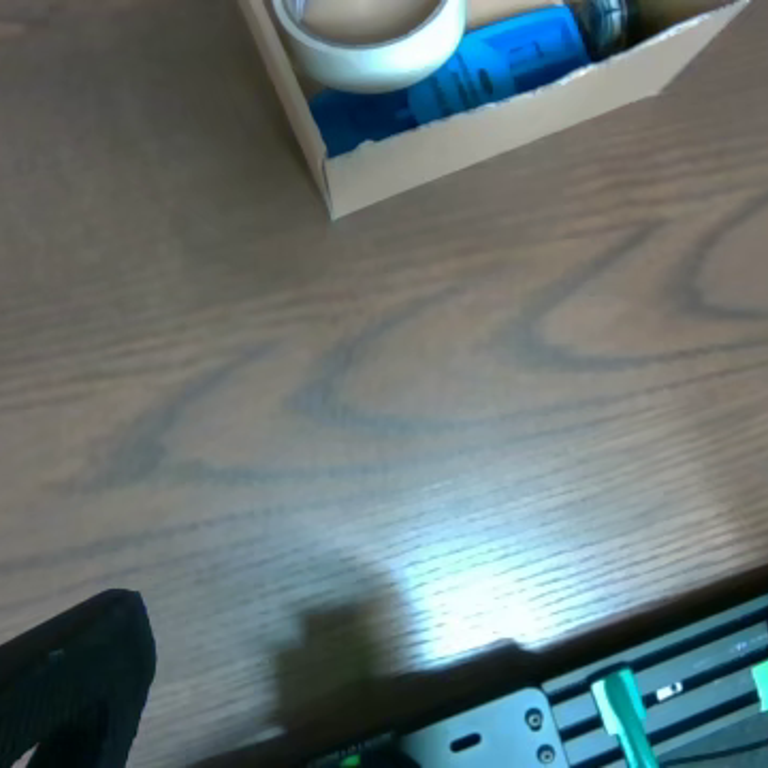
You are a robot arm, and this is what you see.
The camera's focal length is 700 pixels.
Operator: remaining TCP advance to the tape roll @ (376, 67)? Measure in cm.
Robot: 27.6 cm
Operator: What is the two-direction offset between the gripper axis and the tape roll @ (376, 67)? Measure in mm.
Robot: 40 mm to the left, 65 mm up
